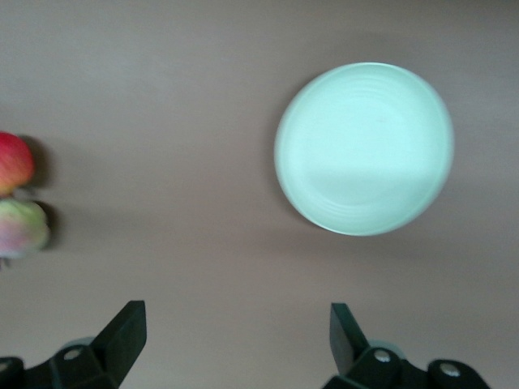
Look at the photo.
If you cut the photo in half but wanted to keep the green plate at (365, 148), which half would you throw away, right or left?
Left.

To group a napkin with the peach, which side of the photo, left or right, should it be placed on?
Left.

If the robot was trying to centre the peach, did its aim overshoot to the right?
Yes.

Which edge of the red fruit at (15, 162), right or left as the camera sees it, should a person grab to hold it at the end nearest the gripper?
Right.

